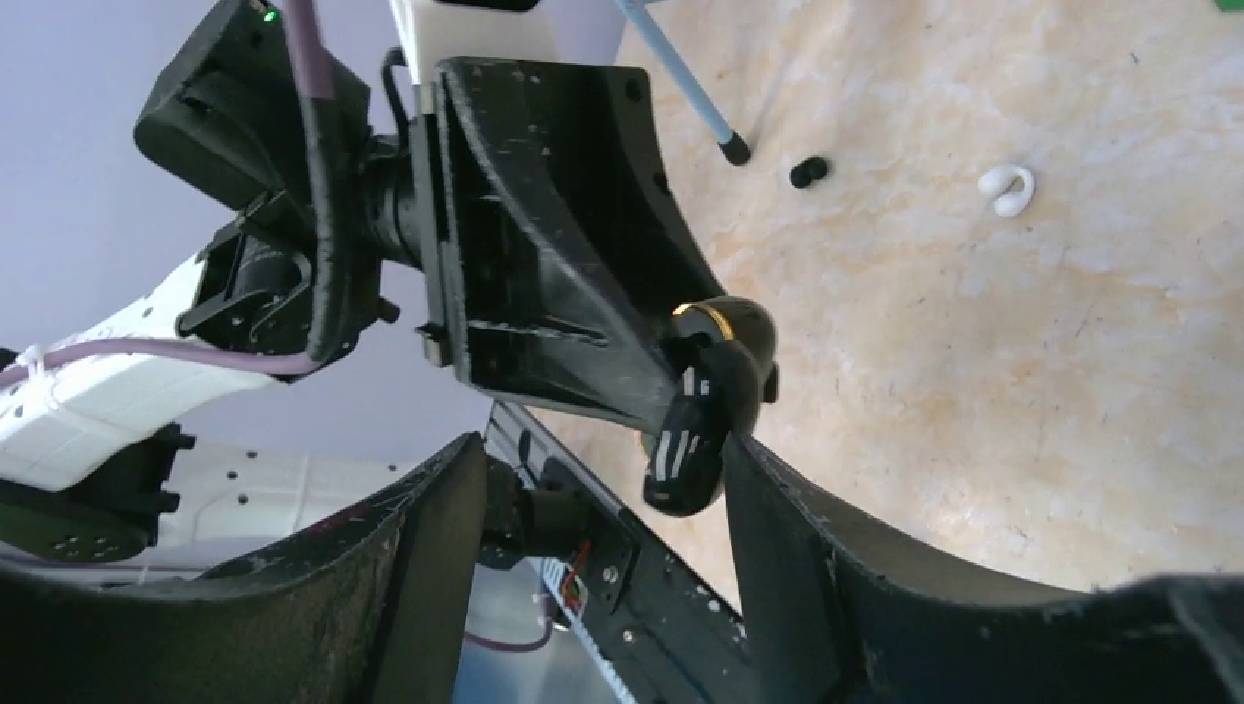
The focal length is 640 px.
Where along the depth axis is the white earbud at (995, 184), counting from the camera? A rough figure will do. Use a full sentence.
The white earbud at (995, 184) has a depth from the camera of 32 cm.
